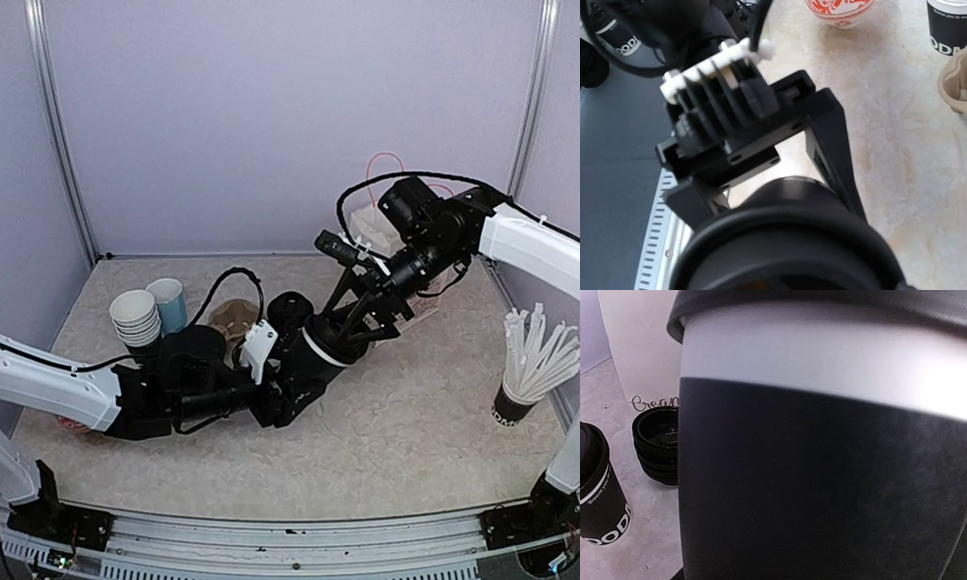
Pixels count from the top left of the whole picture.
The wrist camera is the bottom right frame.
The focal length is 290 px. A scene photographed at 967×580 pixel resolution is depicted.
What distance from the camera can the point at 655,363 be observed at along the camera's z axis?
30.0 cm

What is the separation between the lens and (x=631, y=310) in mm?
253

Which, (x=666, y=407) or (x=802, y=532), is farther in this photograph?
(x=666, y=407)

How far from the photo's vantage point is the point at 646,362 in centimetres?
29.8

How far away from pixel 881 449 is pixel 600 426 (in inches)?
17.37

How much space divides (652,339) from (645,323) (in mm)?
20

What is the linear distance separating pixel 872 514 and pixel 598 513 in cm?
24.4

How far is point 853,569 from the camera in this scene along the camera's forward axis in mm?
40

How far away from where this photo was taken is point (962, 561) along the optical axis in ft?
0.138

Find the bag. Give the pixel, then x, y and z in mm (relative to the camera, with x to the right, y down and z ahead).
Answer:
(644, 313), at (-135, -123, 256)

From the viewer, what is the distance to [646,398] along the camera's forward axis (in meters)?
0.333

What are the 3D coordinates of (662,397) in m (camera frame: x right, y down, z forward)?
(-0.137, -0.045, 0.331)

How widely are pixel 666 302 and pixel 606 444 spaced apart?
14.6cm

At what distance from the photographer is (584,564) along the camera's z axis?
234 millimetres

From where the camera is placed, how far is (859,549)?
0.039 meters

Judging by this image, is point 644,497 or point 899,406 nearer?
point 899,406

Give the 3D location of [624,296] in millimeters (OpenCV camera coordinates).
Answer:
(-155, -139, 241)

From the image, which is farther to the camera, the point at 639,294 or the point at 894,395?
the point at 639,294
